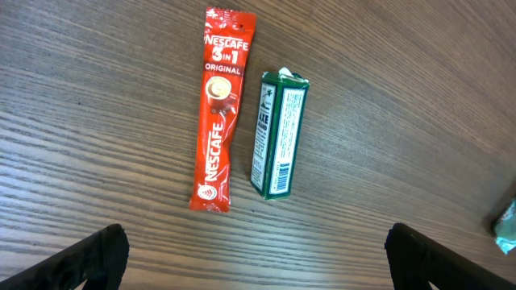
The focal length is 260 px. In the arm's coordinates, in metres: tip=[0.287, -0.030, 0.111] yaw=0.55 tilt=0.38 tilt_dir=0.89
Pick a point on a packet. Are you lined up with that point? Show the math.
Packet: at (230, 24)
Where the gripper would land: (203, 142)
Gap right in the picture ≈ 0.023 m
Gap up in the picture ≈ 0.083 m
Picture right, in the arm's axes = (cos(yaw), sin(yaw)) = (cos(0.55), sin(0.55)) = (0.853, 0.523)
Picture up, in the arm's axes = (-sin(yaw), cos(yaw)) = (-0.523, 0.853)
Move = gap right × picture right + gap up × picture up = 0.023 × (0.853, 0.523) + 0.083 × (-0.523, 0.853) = (-0.024, 0.083) m
New position = tip + move = (0.287, -0.030) + (-0.024, 0.083) = (0.263, 0.053) m
Distance to move = √((-0.024)² + 0.083²) = 0.086 m
Lined up (within 0.02 m)? 0.086 ≥ 0.02, so no
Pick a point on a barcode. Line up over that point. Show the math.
Barcode: at (285, 165)
Where the gripper would land: (203, 142)
Gap right in the picture ≈ 0.059 m
Gap up in the picture ≈ -0.019 m
Picture right, in the arm's axes = (cos(yaw), sin(yaw)) = (cos(0.55), sin(0.55)) = (0.853, 0.523)
Picture up, in the arm's axes = (-sin(yaw), cos(yaw)) = (-0.523, 0.853)
Move = gap right × picture right + gap up × picture up = 0.059 × (0.853, 0.523) + (-0.019) × (-0.523, 0.853) = (0.060, 0.015) m
New position = tip + move = (0.287, -0.030) + (0.060, 0.015) = (0.347, -0.015) m
Distance to move = √(0.060² + 0.015²) = 0.062 m
Lined up before the move (within 0.02 m)? 0.062 ≥ 0.02, so no
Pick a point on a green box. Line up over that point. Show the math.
Green box: at (285, 87)
Where the gripper would land: (203, 142)
Gap right in the picture ≈ 0.055 m
Gap up in the picture ≈ 0.042 m
Picture right, in the arm's axes = (cos(yaw), sin(yaw)) = (cos(0.55), sin(0.55)) = (0.853, 0.523)
Picture up, in the arm's axes = (-sin(yaw), cos(yaw)) = (-0.523, 0.853)
Move = gap right × picture right + gap up × picture up = 0.055 × (0.853, 0.523) + 0.042 × (-0.523, 0.853) = (0.025, 0.065) m
New position = tip + move = (0.287, -0.030) + (0.025, 0.065) = (0.312, 0.035) m
Distance to move = √(0.025² + 0.065²) = 0.070 m
Lined up before the move (within 0.02 m)? 0.070 ≥ 0.02, so no
